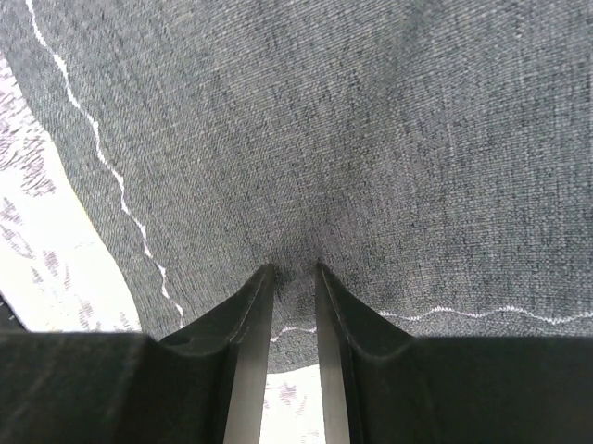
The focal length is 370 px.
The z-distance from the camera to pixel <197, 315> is 18.0 centimeters.
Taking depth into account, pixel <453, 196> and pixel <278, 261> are 7.2 centimeters apart.
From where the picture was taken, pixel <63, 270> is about 19.1 centimeters away.
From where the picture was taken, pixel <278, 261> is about 15.3 centimeters away.
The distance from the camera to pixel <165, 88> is 13.1 centimeters.
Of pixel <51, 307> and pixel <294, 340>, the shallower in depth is pixel <294, 340>.
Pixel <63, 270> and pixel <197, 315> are 7.8 centimeters apart.
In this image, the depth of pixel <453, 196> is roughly 12.3 centimeters.
